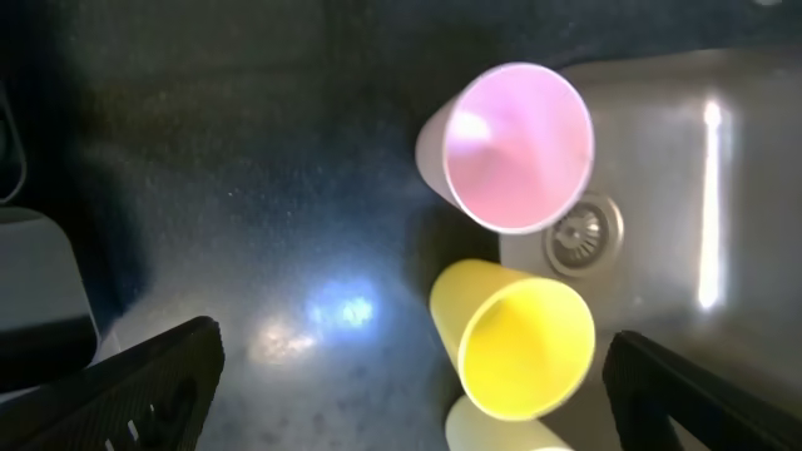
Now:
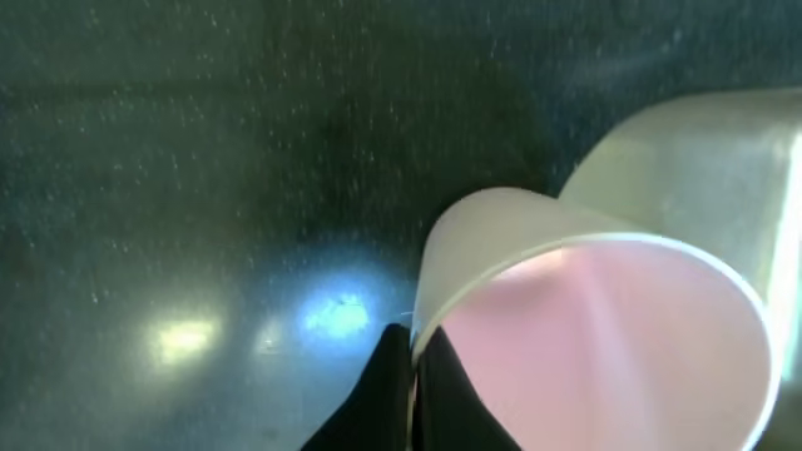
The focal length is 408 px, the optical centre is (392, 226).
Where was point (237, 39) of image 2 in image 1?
[311, 37]
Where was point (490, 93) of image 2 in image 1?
[458, 64]
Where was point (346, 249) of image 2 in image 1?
[377, 162]
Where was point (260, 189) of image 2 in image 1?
[326, 125]
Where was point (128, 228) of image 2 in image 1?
[252, 149]
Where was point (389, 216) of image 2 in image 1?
[401, 141]
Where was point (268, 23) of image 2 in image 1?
[328, 27]
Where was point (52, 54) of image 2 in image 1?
[213, 49]
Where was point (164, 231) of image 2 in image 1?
[272, 150]
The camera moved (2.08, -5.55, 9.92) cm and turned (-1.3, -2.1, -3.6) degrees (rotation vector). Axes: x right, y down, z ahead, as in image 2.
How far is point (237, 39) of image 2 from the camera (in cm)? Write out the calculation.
Same point in image 1: (311, 37)
Lens distortion: small
Without the rotation = (311, 37) rotated by (1.3, 2.1, 3.6) degrees = (338, 23)
Disparity in x = 338 − 237 = 101 px
Pixels from centre = 338 − 392 = -54 px
Depth = (focal length × move right − pixels from centre × move ahead) ÷ disparity = (408 × 2.08 − (-54) × 9.92) ÷ 101 = (848.64 − (-535.68)) ÷ 101 = 1384.32 ÷ 101 = 13.7 cm
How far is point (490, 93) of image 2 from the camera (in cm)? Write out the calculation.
Same point in image 1: (458, 64)
Lens distortion: small
Without the rotation = (458, 64) rotated by (1.3, 2.1, 3.6) degrees = (485, 57)
Disparity in y = 57 − 93 = -36 px
Pixels from centre = 57 − 226 = -169 px
Depth = (focal length × move down − pixels from centre × move ahead) ÷ disparity = (408 × (-5.55) − (-169) × 9.92) ÷ (-36) = (-2264.4 − (-1676.48)) ÷ (-36) = -587.92 ÷ (-36) = 16.3 cm
